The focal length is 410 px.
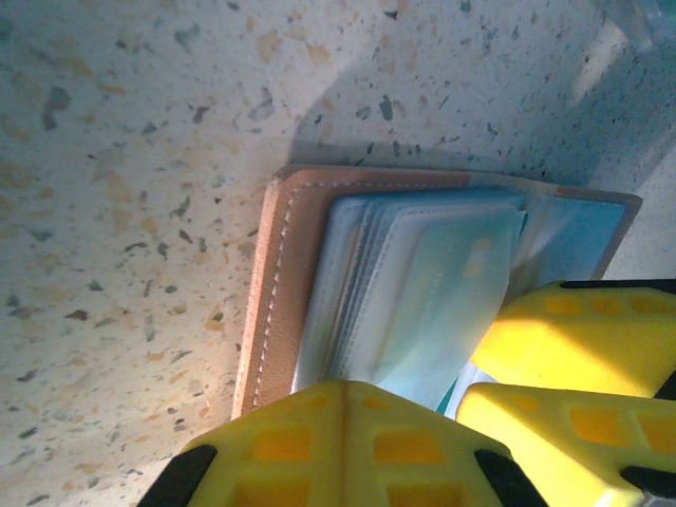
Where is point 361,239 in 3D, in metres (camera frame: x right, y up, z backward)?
(0.004, 0.003, -0.078)

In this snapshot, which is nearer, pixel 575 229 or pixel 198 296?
pixel 198 296

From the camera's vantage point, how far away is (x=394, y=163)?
0.09 metres

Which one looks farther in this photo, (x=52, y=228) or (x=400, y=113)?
(x=400, y=113)

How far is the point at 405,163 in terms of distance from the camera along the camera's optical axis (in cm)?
9.0

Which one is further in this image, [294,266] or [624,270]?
[624,270]

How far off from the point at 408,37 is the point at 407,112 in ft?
0.05

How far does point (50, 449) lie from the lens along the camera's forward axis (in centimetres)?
6.7

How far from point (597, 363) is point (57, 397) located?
0.14m

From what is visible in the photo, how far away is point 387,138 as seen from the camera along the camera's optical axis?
3.29 inches

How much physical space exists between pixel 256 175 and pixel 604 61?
12.5cm

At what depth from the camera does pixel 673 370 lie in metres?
0.12

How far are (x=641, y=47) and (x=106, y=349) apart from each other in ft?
0.59

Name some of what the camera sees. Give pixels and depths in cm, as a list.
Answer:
- pale card (455, 286): 10.3 cm

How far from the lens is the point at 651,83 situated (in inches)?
6.37

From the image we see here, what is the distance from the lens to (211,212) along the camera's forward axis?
6.6cm

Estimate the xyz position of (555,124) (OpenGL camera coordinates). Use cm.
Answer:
(6.7, 4.0, -12.6)

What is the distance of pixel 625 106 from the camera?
15.6 centimetres
